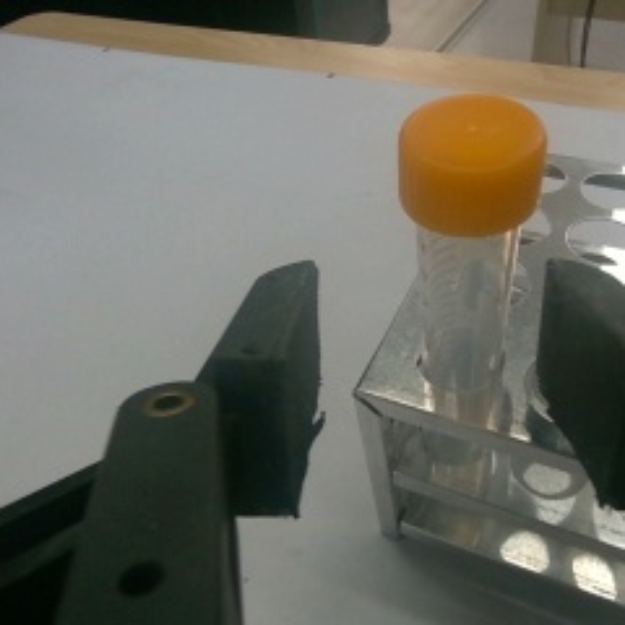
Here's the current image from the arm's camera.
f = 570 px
<question>Width across the orange cap at (472, 139), please.</question>
<answer>2.0cm</answer>
<question>Looking at this photo, what's the depth of the orange cap at (472, 139)?</question>
<answer>8.0cm</answer>
